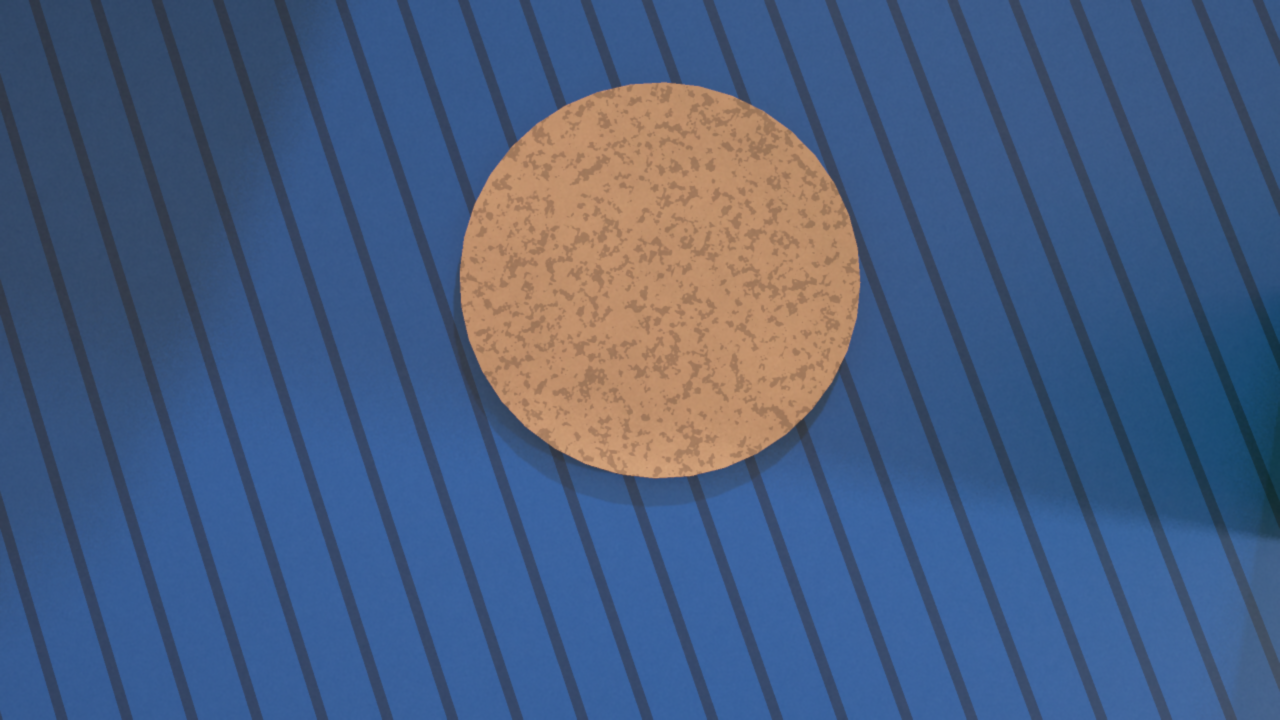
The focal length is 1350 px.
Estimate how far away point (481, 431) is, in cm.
29.4
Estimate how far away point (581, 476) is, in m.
0.293
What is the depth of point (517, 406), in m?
0.291
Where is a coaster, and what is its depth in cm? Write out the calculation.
Pixel: (659, 280)
Endpoints: (460, 280), (859, 280)
Apparent size = 859 - 460 = 399 px
Actual size ≈ 8.7 cm
Depth = focal length × actual size / apparent size = 1350 × 8.7 / 399 = 29.4 cm
